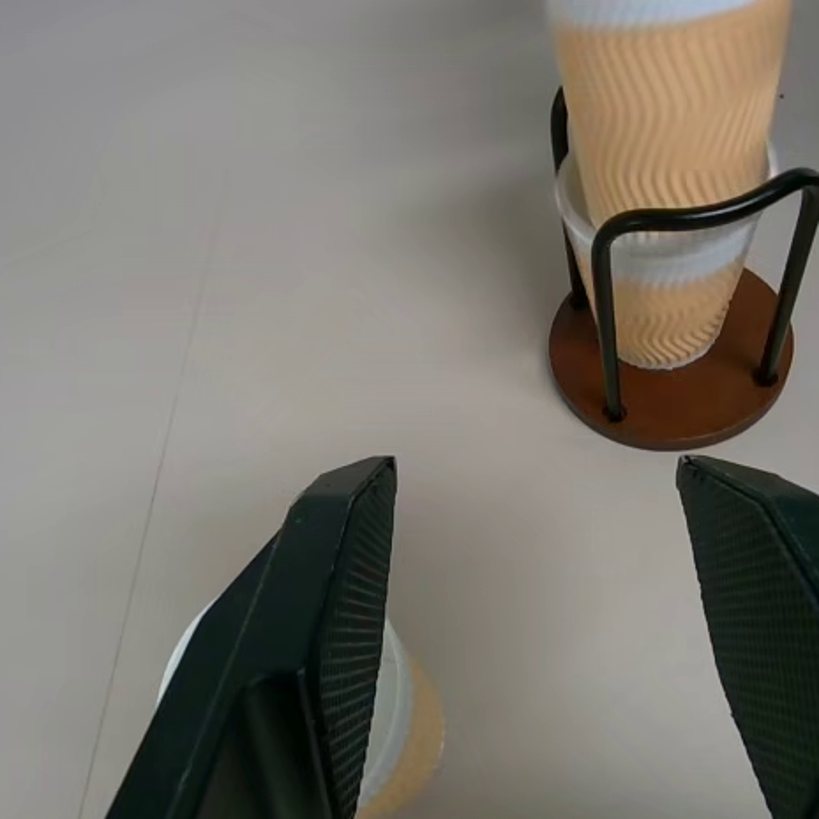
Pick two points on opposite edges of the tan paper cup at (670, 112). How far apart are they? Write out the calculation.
Real span ≈ 5.7 cm
Edge pixels: (569, 112), (772, 112)
Span in the image = 772 - 569 = 203 px
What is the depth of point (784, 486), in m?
0.082
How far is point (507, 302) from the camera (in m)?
0.336
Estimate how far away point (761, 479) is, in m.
0.086
